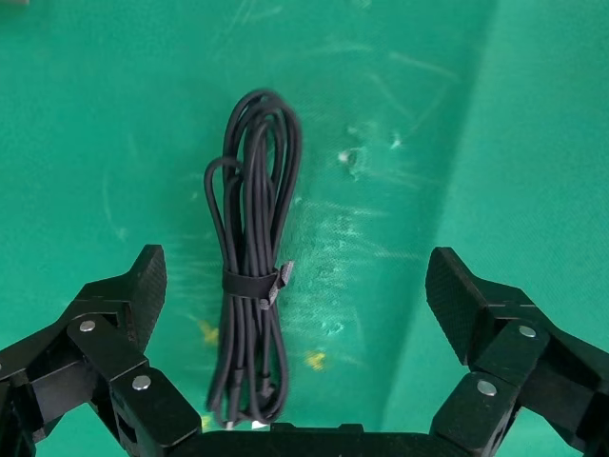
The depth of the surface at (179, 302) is 23 centimeters.
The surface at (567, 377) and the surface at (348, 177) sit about 14 centimeters from each other.
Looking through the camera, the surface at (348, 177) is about 22 centimeters away.
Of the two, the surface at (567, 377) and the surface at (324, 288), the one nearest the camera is the surface at (567, 377).
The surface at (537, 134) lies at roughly 21 centimeters from the camera.
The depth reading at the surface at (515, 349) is 10 centimeters.
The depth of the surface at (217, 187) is 22 centimeters.
